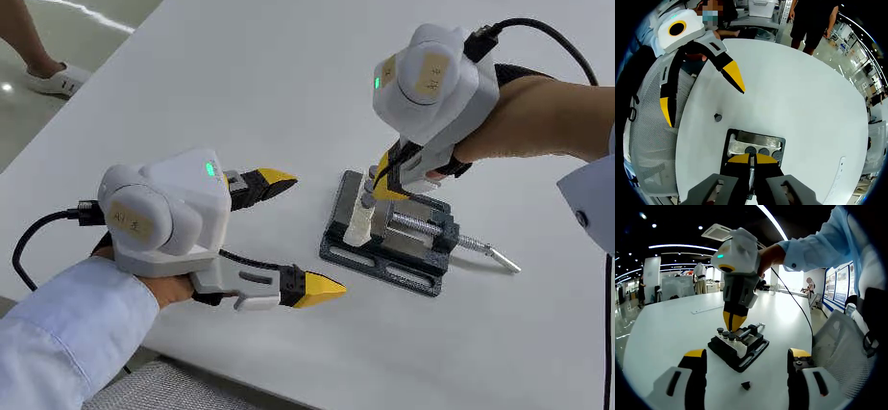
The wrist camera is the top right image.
| z offset the spot at (798, 66) from the spot at (808, 102) | 44 millimeters |
| z offset the loose stopper at pixel (717, 117) from the vise at pixel (738, 137) | 44 millimeters |
| z offset the table at pixel (802, 94) from the spot at (696, 157) | 68 millimeters |
| z offset the spot at (821, 67) from the spot at (775, 131) | 88 millimeters |
| z offset the spot at (800, 147) from the dark stopper at pixel (764, 151) | 60 millimeters |
| the spot at (714, 109) distance from viewpoint | 217 millimeters |
